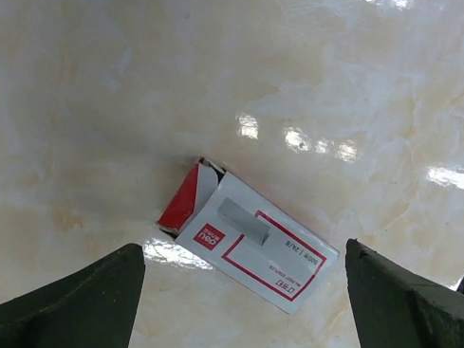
i wonder if the box at x=217, y=217 is wider than 0.64 inches
(Y/N) Y
depth from camera for the box at x=217, y=217
I need it in inches. A rough figure will do. Number only. 6
